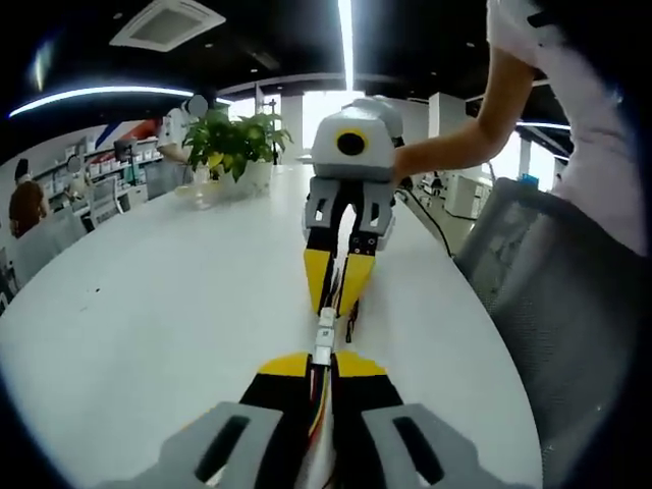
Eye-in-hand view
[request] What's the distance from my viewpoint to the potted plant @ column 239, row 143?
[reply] Roughly 572 millimeters.
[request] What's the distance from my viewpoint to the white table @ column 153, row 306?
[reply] Roughly 206 millimeters.
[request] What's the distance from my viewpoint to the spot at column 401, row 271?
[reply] Roughly 294 millimeters.
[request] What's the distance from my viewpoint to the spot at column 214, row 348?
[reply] Roughly 169 millimeters.
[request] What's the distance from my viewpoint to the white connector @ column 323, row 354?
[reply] Roughly 118 millimeters.
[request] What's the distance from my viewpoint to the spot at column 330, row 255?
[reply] Roughly 171 millimeters.
